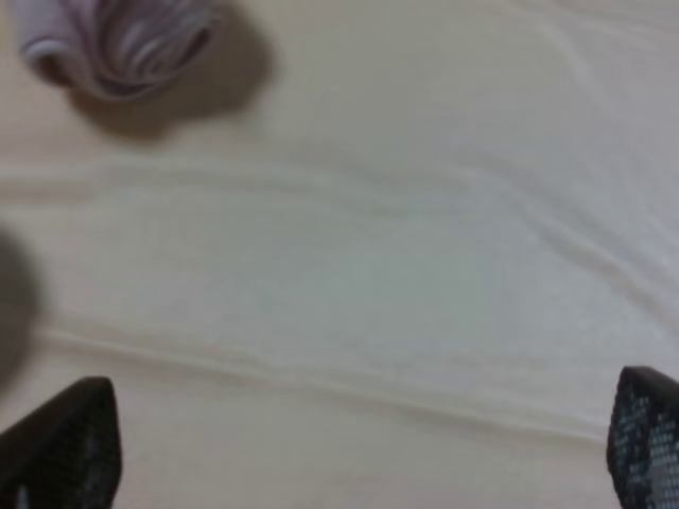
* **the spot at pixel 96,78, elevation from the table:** 3.7cm
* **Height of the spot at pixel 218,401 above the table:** 0.0cm
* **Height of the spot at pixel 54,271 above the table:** 0.0cm
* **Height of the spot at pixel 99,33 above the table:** 6.1cm
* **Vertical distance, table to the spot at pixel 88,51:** 5.6cm
